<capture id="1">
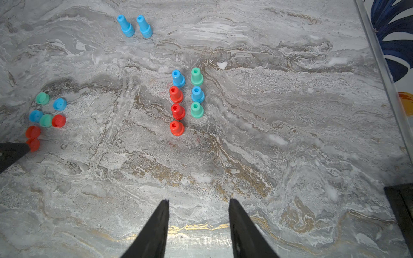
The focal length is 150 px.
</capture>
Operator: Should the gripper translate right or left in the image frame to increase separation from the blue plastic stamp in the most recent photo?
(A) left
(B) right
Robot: (B)
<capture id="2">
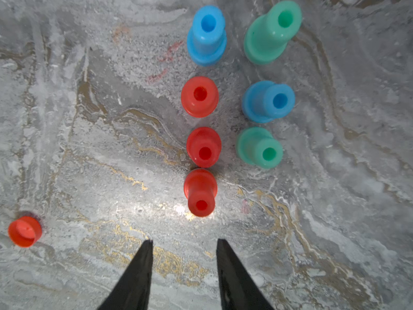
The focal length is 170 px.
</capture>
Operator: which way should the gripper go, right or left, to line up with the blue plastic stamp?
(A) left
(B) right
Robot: (B)
